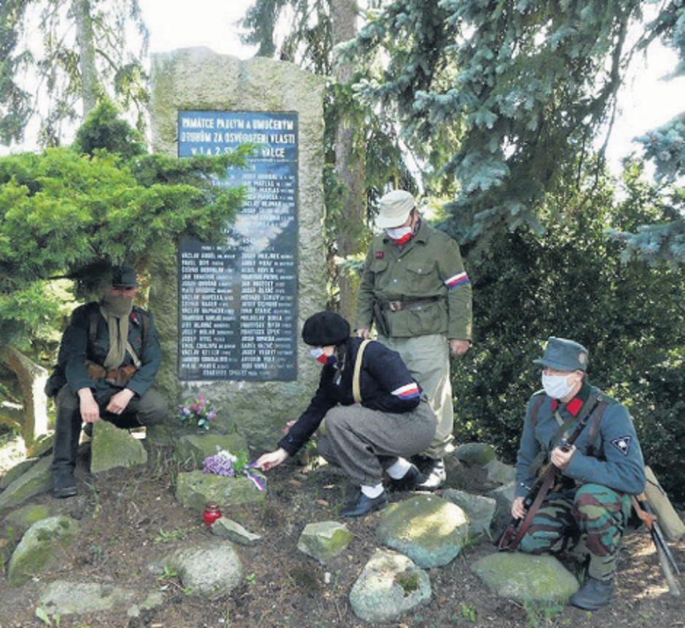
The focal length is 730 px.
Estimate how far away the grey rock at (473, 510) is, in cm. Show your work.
Endpoints: (440, 496), (495, 510)
Actual span ≈ 35.5 cm
Span in the image = √((495 - 440)² + (510 - 496)²) = 57 px
Distance from the camera = focal length · actual span / span in the image = 730 · 35.5 / 57 = 454.6 cm
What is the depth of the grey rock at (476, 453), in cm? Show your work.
Endpoints: (455, 455), (496, 454)
Actual span ≈ 34.1 cm
Span in the image = √((496 - 455)² + (455 - 454)²) = 41 px
Distance from the camera = focal length · actual span / span in the image = 730 · 34.1 / 41 = 607.1 cm
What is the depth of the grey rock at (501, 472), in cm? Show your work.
Endpoints: (483, 468), (514, 468)
Actual span ≈ 24.4 cm
Span in the image = 514 - 483 = 31 px
Distance from the camera = focal length · actual span / span in the image = 730 · 24.4 / 31 = 574.6 cm
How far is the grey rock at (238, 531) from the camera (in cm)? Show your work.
Endpoints: (213, 522), (258, 542)
Actual span ≈ 28.6 cm
Span in the image = √((258 - 213)² + (542 - 522)²) = 49 px
Distance from the camera = focal length · actual span / span in the image = 730 · 28.6 / 49 = 426.1 cm
